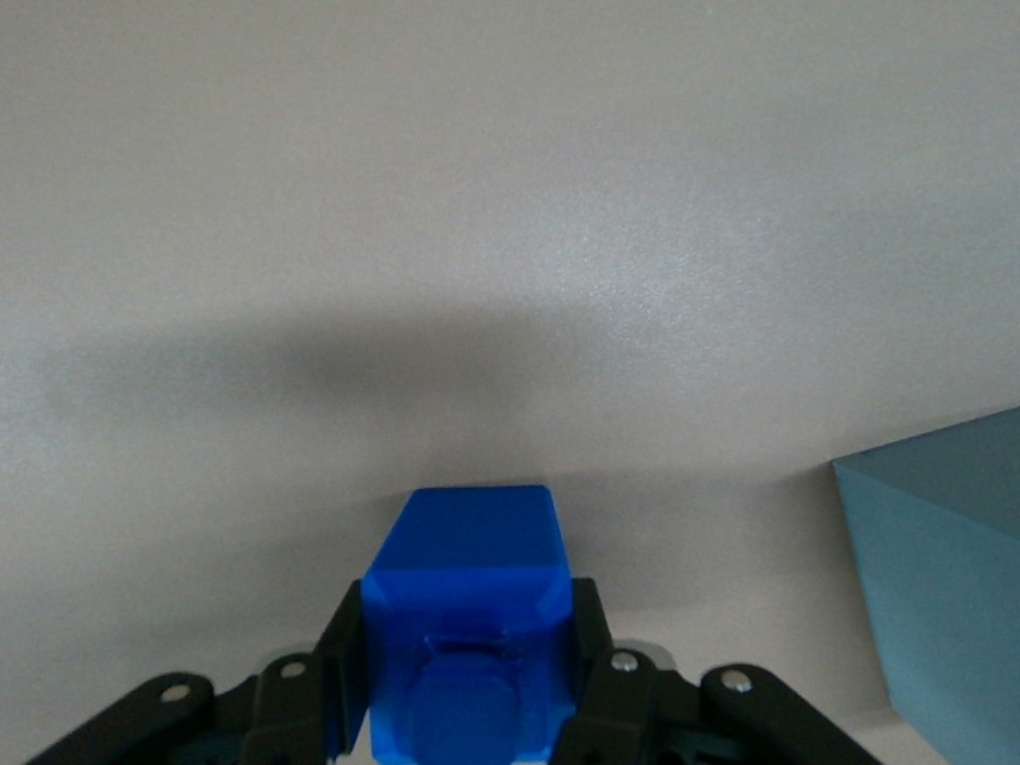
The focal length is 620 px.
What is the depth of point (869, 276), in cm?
19.3
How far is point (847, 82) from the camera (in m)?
0.190
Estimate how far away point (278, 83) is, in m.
0.189
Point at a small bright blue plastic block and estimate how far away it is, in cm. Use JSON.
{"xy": [466, 588], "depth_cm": 12.7}
